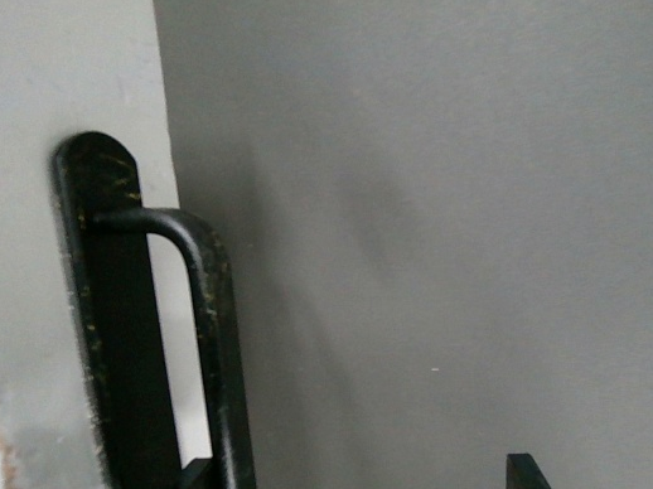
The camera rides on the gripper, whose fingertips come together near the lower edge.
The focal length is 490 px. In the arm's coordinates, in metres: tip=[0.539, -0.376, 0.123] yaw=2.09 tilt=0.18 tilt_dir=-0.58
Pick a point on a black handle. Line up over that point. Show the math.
Black handle: at (217, 398)
Going straight down, the gripper lands at: (414, 369)
Offset right in the picture ≈ -0.034 m
Offset up in the picture ≈ 0.041 m (measured parallel to the ground, though from here the point appears below the landing spot)
Picture right, in the arm's axes = (cos(yaw), sin(yaw)) = (cos(2.09), sin(2.09)) = (-0.496, 0.868)
Picture up, in the arm's axes = (-sin(yaw), cos(yaw)) = (-0.868, -0.496)
Move = offset right * picture right + offset up * picture up = -0.034 * (-0.496, 0.868) + 0.041 * (-0.868, -0.496) = (-0.019, -0.050) m
New position = tip + move = (0.539, -0.376) + (-0.019, -0.050) = (0.520, -0.426) m
Distance to move = sqrt((-0.019)^2 + (-0.050)^2) = 0.053 m
Already lined up (within 0.02 m)? 0.053 >= 0.02, so no
